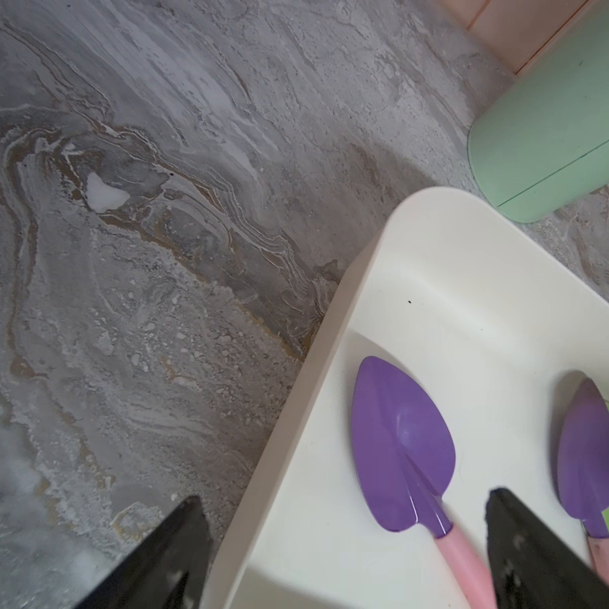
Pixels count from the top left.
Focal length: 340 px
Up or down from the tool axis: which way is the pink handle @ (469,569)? In the tool frame, pointing straight at the pink handle @ (469,569) requires the gripper to move down.
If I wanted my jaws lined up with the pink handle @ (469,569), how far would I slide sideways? For the pink handle @ (469,569): 7.6 centimeters to the right.
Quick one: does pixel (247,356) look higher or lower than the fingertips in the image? Pixel (247,356) is higher in the image.
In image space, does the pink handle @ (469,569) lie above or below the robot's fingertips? In the image, the pink handle @ (469,569) is below the robot's fingertips.
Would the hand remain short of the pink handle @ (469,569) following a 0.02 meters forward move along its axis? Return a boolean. True
